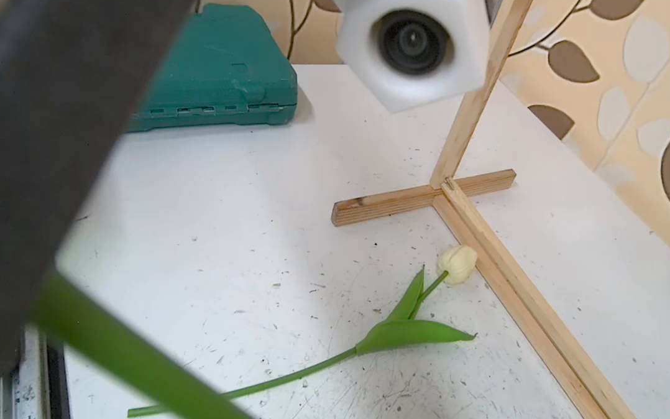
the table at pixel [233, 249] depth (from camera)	40.3 cm
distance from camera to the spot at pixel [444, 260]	40.9 cm
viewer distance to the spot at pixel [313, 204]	46.4 cm
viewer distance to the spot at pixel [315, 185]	48.5 cm
